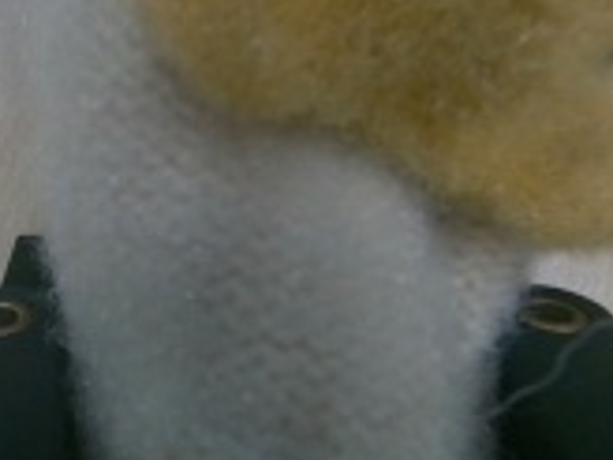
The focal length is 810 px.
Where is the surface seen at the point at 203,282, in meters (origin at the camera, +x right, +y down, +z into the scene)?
(-0.008, 0.004, 0.065)

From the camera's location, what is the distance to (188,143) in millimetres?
64

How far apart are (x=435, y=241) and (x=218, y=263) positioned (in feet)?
0.06

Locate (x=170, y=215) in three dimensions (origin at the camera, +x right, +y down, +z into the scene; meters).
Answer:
(-0.011, -0.001, 0.065)

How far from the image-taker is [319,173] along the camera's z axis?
65 millimetres

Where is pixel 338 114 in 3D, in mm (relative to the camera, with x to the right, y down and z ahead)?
(2, -9, 65)

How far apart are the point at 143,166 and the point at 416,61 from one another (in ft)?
0.08

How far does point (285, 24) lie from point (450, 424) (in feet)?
0.11

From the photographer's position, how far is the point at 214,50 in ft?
0.20

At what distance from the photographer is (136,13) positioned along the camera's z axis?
0.06m

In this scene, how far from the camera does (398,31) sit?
0.06 m

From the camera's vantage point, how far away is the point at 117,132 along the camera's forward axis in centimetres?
6.5

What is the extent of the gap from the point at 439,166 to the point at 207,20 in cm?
2.2

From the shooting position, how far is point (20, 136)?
0.11 metres

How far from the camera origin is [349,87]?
64 millimetres

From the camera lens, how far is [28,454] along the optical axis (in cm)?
6.0

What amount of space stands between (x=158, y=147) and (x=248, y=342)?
17 millimetres

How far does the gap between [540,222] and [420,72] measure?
17 millimetres
